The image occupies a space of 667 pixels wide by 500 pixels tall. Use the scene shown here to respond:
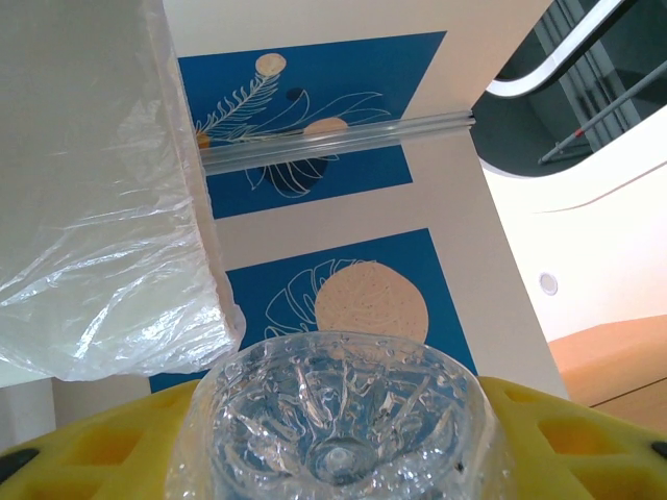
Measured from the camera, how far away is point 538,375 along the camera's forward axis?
34.02 inches

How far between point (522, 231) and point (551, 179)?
0.321 m

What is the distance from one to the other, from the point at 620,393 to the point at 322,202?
969mm

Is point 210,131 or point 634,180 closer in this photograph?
point 210,131

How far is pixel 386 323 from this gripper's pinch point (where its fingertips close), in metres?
0.756

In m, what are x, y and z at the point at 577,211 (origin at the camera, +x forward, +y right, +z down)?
(2.094, 1.255, -0.193)

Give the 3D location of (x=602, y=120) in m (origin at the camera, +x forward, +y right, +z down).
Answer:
(2.120, 1.405, -0.675)

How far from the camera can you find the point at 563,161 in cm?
239.1

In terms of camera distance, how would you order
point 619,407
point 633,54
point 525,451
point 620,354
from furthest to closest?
point 633,54
point 620,354
point 619,407
point 525,451

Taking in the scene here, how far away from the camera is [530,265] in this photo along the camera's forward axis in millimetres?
2290

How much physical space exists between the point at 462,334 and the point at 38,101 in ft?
2.776

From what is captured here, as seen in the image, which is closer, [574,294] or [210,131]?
[210,131]

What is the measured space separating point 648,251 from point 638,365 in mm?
821

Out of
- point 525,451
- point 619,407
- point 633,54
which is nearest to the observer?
point 525,451

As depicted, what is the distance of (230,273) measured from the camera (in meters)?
0.804

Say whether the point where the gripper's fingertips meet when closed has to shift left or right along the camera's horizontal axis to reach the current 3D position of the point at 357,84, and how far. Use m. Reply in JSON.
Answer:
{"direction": "right", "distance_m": 0.043}

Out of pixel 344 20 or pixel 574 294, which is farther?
pixel 574 294

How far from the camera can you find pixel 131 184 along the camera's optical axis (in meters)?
0.138

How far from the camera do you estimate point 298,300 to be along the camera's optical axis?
0.813 meters

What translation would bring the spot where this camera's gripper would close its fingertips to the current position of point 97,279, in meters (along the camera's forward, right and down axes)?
(0.053, -0.087, -0.024)

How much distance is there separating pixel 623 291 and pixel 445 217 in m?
1.497

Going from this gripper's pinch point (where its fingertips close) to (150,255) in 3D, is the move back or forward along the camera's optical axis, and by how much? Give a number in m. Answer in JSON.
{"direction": "forward", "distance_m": 0.057}

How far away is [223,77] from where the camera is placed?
652mm

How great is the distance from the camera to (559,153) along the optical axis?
2376 mm

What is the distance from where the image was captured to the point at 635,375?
114.2 centimetres

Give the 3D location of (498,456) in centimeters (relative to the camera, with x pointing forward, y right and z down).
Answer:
(7.2, 2.9, 3.7)

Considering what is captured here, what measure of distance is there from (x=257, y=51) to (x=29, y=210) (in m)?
0.568
